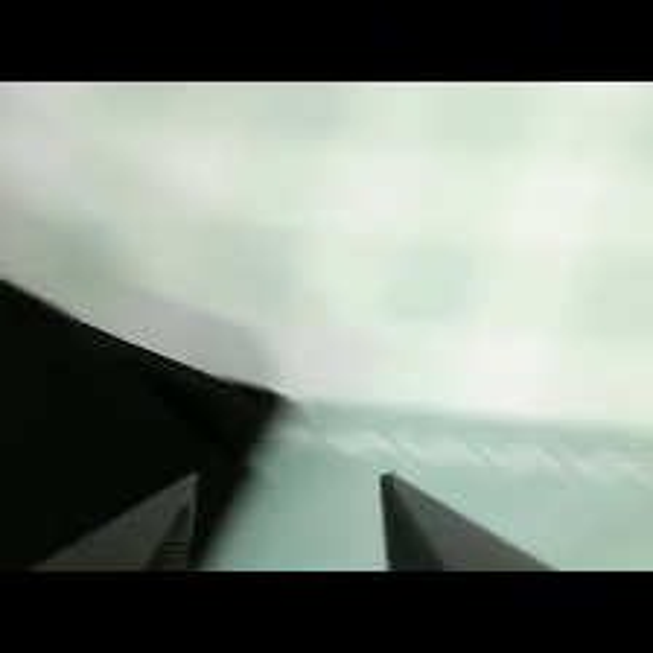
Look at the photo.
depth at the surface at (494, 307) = 28.8 cm
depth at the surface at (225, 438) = 32.2 cm
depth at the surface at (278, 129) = 30.0 cm
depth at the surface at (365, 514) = 31.6 cm
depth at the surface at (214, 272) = 30.7 cm
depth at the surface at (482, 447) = 30.4 cm
